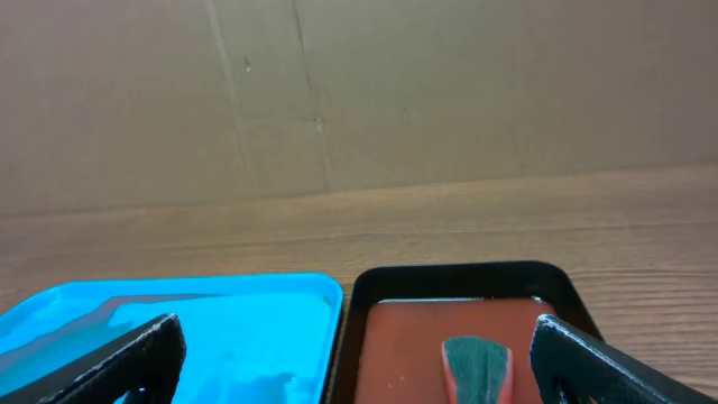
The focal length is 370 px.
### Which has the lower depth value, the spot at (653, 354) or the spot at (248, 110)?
The spot at (653, 354)

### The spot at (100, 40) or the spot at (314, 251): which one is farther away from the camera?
The spot at (100, 40)

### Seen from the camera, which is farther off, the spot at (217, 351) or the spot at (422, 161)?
The spot at (422, 161)

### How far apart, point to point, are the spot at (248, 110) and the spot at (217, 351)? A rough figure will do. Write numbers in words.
Forty-one centimetres

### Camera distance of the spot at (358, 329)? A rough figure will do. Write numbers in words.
Thirty-three centimetres

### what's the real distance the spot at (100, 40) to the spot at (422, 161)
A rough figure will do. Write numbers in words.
Fifty-nine centimetres

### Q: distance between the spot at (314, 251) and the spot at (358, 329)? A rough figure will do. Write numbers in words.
Eighteen centimetres

